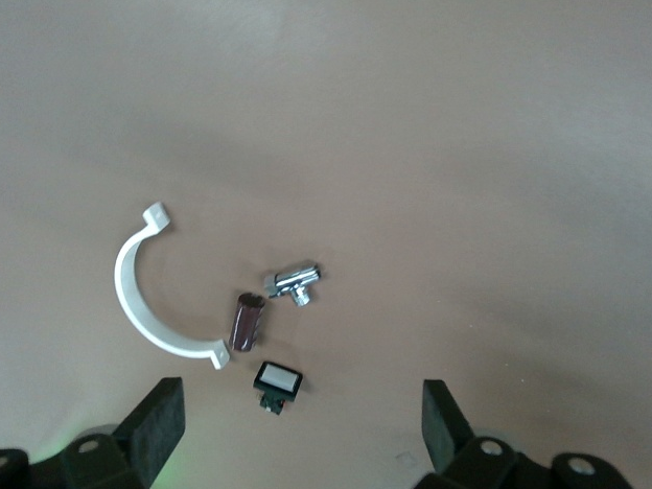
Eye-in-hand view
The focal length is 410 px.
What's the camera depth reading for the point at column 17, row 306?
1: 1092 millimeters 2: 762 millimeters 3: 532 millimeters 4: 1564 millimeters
3
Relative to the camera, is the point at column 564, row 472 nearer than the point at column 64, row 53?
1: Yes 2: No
1
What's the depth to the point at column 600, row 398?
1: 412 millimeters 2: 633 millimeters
1
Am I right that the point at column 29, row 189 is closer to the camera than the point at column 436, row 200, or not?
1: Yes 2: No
2
